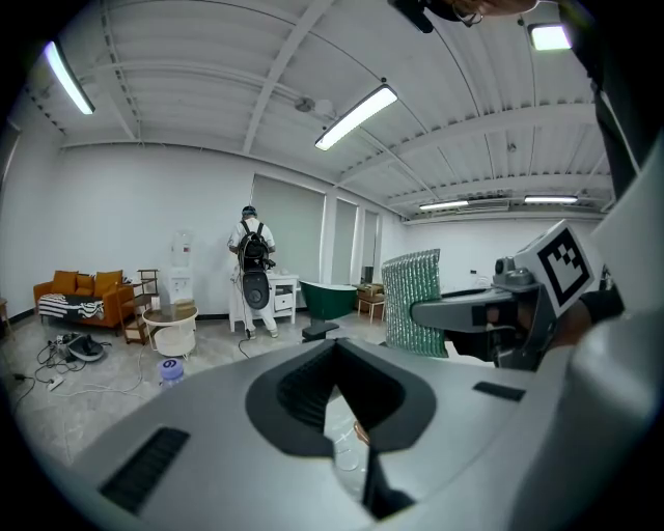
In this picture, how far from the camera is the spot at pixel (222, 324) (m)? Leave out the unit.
2.0

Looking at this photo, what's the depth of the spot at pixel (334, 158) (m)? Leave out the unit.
2.6

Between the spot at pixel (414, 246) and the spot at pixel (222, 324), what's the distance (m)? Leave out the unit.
5.3

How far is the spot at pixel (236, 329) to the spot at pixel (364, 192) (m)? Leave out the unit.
3.9

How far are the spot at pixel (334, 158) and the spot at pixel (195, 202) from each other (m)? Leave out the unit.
2.5

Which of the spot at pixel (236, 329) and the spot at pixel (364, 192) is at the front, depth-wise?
spot at pixel (236, 329)

